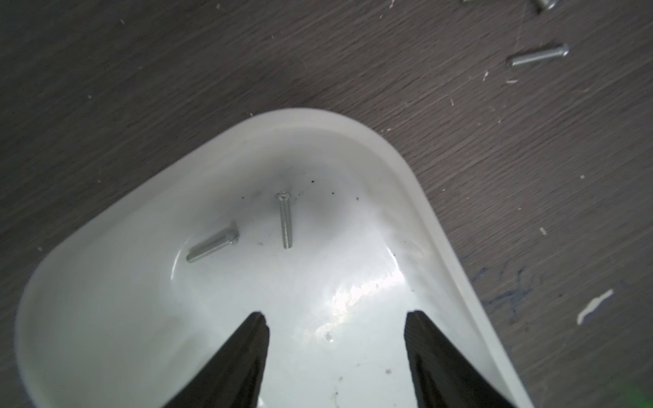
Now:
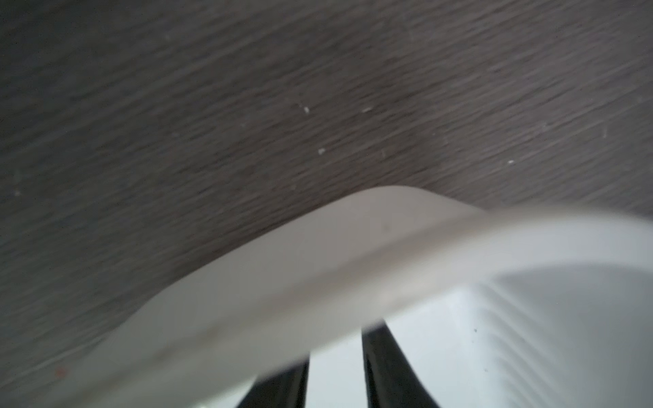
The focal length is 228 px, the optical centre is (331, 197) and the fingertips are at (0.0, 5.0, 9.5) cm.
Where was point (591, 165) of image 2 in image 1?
[450, 124]
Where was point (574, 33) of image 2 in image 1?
[408, 46]
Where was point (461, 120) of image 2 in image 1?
[347, 107]
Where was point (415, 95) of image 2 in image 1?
[315, 96]
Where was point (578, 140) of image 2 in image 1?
[433, 109]
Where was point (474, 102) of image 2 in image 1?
[353, 96]
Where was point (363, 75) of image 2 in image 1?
[281, 90]
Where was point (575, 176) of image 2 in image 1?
[441, 133]
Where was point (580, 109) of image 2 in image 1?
[428, 89]
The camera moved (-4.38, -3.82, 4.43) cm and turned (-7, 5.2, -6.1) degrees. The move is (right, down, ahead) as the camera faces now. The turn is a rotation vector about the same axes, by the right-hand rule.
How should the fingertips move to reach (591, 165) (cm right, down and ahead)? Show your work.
In image 1: (450, 124)
Lens distortion: small
Corrected for the turn = (450, 124) rotated by (7, -5.2, 6.1) degrees = (438, 108)
Disparity in x = 438 − 591 = -153 px
Pixels from centre = 438 − 331 = 107 px
Depth = (focal length × move right − pixels from centre × move ahead) / disparity = (228 × (-4.38) − 107 × 4.43) / (-153) = (-998.64 − 474.01) / (-153) = -1472.65 / (-153) = 9.6 cm
Right of the camera = (x − centre x) × depth / focal length = (591 − 331) × 9.6 / 228 = 10.9 cm
Down from the camera = (y − centre y) × depth / focal length = (165 − 197) × 9.6 / 228 = -1.3 cm
Offset = (right, down, depth) − fingertips = (10.9, -1.3, 9.6) − (0.0, 5.0, 9.5) = (10.9, -6.3, 0.1) cm
If I closed now, would that point be between the fingertips? no
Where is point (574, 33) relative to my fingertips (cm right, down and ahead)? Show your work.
In image 1: (408, 46)
Lens distortion: small
Corrected for the turn = (408, 46) rotated by (7, -5.2, 6.1) degrees = (409, 17)
Disparity in x = 409 − 574 = -165 px
Pixels from centre = 409 − 331 = 78 px
Depth = (focal length × move right − pixels from centre × move ahead) / disparity = (228 × (-4.38) − 78 × 4.43) / (-165) = (-998.64 − 345.54) / (-165) = -1344.18 / (-165) = 8.1 cm
Right of the camera ≈ 8.7 cm
Down from the camera ≈ -5.5 cm
Offset = (right, down, depth) − fingertips = (8.7, -5.5, 8.1) − (0.0, 5.0, 9.5) = (8.7, -10.5, -1.4) cm
If I closed now, would that point be between the fingertips? no
